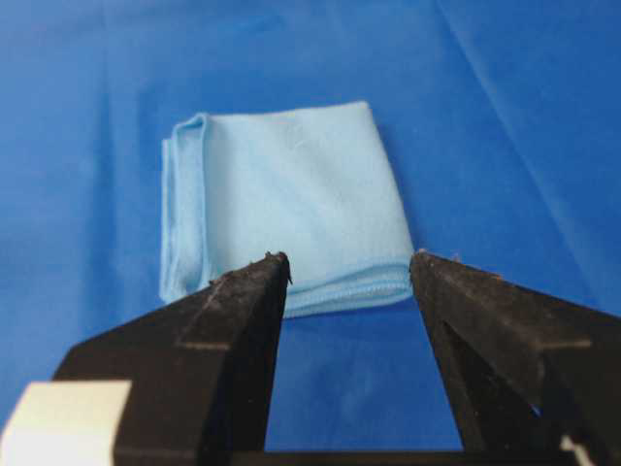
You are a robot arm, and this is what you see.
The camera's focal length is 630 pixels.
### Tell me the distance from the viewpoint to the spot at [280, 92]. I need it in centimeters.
48.1 centimeters.

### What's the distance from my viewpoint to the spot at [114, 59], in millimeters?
515 millimeters.

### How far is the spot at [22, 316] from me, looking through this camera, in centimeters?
36.1 centimeters.

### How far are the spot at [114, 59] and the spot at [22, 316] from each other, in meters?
0.246 meters.

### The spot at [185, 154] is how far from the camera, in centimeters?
41.3 centimeters.

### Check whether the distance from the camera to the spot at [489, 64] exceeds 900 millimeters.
No.

